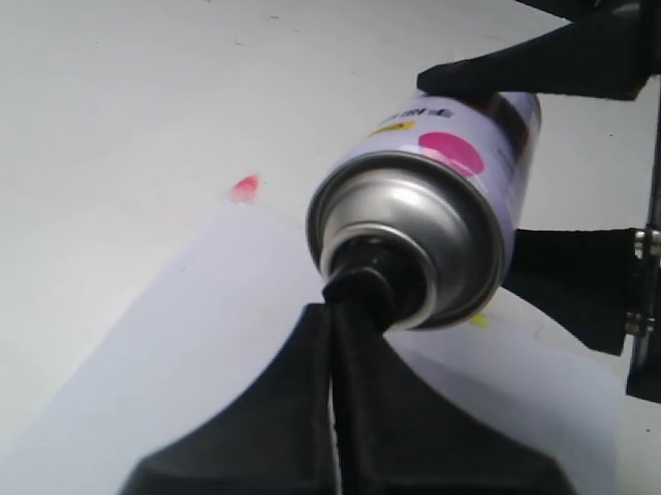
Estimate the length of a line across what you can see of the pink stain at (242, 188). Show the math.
Real size: about 1.6 cm
Edge pixels: (231, 188), (258, 188)
Apparent size = 258 - 231 = 27 px
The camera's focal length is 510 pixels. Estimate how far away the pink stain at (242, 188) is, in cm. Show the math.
Distance from the camera = focal length * real size / apparent size = 510 * 1.6 / 27 = 30.2 cm
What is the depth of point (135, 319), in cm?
22.7
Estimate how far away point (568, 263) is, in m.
0.174
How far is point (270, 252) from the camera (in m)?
0.267
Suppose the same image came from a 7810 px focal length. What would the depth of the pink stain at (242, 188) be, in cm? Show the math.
Distance from the camera = focal length * real size / apparent size = 7810 * 1.6 / 27 = 462.8 cm
